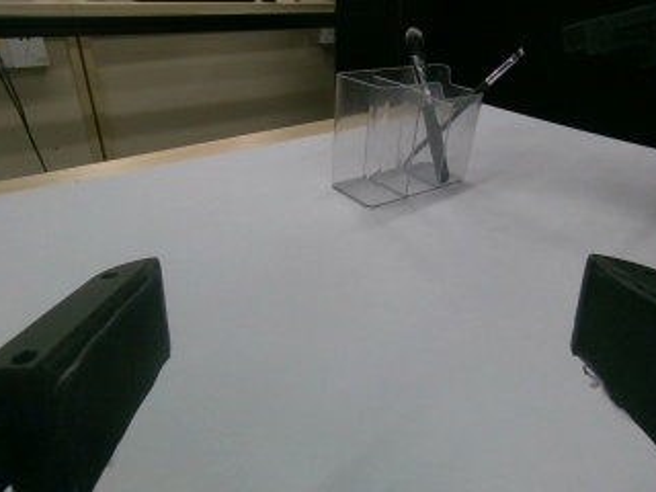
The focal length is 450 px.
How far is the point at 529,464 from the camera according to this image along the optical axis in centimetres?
18.4

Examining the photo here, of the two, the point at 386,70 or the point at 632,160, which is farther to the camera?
the point at 632,160

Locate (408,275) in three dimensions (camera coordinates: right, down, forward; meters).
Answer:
(0.054, 0.020, 0.297)

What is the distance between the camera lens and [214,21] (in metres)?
1.103

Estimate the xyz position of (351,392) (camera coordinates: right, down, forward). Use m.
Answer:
(0.011, 0.070, 0.212)

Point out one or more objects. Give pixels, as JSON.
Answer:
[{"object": "clear organizer", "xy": [404, 134]}]

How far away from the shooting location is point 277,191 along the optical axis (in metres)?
0.399

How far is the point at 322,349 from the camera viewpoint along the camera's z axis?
0.236 metres

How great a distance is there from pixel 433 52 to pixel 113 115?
99.1 cm

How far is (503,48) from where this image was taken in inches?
38.31

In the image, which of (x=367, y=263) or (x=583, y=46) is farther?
(x=583, y=46)

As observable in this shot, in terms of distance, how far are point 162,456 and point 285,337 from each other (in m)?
0.085

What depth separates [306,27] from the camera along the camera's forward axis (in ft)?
4.193

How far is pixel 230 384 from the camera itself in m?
0.212

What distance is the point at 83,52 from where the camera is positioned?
1.275 metres

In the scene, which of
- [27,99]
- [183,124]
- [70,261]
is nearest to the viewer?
[70,261]

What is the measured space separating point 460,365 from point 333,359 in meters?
0.066

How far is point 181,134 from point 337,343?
150.4cm
